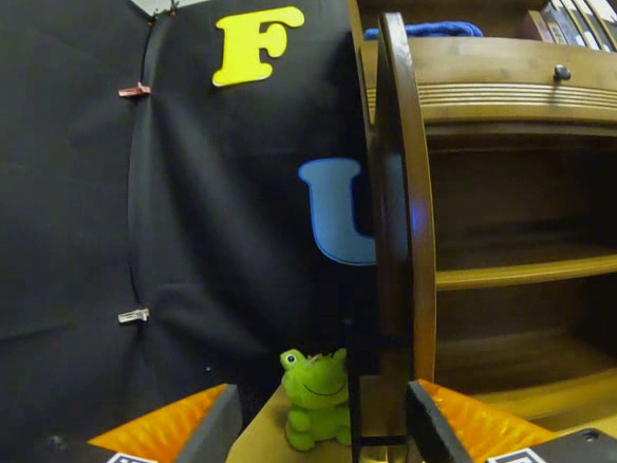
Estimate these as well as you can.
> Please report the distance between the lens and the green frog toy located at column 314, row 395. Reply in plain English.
The estimated depth of the green frog toy located at column 314, row 395 from the camera is 537 millimetres.
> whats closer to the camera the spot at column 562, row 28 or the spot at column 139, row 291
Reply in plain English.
Of the spot at column 562, row 28 and the spot at column 139, row 291, the lower depth value goes to the spot at column 562, row 28.
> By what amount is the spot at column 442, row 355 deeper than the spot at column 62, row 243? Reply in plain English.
The extra depth of the spot at column 442, row 355 over the spot at column 62, row 243 is 108 millimetres.
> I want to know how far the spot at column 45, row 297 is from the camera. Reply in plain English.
The z-distance from the camera to the spot at column 45, row 297 is 538 millimetres.
